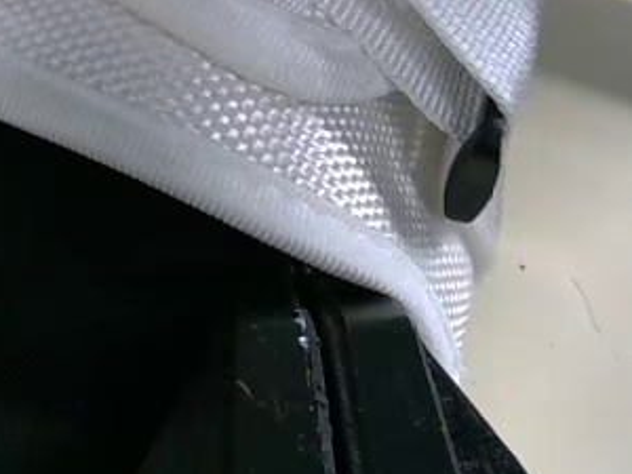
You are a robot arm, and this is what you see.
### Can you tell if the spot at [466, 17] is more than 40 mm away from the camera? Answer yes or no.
Yes.

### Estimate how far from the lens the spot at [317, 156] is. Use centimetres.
8.4

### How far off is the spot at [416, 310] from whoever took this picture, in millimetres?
87

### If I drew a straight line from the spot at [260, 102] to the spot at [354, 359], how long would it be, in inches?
1.1

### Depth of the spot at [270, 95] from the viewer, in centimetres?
8.3

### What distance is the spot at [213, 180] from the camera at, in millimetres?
78

